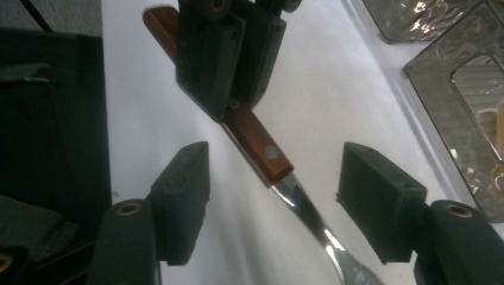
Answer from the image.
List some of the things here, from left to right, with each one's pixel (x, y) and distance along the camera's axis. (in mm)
- clear plastic container: [397, 20], 239 mm
- clear plastic container: [458, 78], 200 mm

